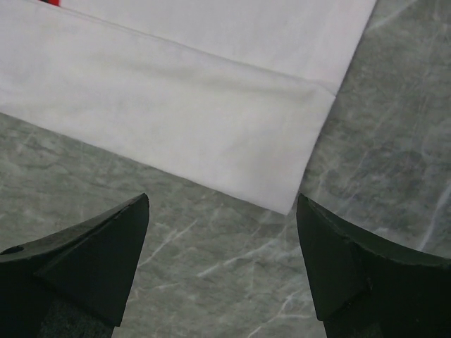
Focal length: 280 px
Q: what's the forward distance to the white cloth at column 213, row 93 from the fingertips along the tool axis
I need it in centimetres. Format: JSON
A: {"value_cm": 9.7}
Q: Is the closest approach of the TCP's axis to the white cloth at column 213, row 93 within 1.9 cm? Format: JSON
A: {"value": true}
